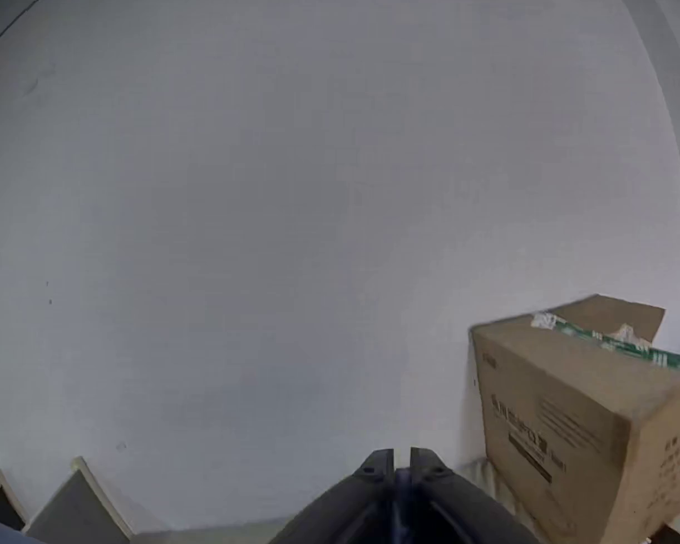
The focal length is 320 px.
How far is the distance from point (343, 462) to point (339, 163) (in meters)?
0.90

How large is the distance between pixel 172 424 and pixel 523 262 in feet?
4.05

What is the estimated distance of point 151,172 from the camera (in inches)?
32.36

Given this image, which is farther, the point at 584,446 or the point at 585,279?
the point at 585,279

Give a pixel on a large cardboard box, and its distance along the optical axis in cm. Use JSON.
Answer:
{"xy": [595, 429], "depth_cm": 36.4}

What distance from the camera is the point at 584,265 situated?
2.908 ft

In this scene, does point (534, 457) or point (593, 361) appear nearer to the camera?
point (593, 361)

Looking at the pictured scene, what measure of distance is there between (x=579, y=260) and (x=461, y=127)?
61.2 cm

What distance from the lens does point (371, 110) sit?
83.3cm

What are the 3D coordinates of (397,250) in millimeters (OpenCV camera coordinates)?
(156, -61, 866)

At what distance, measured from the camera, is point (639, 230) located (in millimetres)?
880

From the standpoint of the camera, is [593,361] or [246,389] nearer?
[593,361]

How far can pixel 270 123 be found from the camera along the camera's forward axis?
32.63 inches

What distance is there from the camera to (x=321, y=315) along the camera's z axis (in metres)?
0.87

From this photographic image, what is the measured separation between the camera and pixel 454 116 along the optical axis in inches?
32.95

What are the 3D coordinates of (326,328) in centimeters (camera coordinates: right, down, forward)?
(-3.8, 15.5, 87.2)

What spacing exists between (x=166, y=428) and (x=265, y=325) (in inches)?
19.66

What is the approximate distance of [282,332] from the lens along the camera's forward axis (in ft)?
2.84
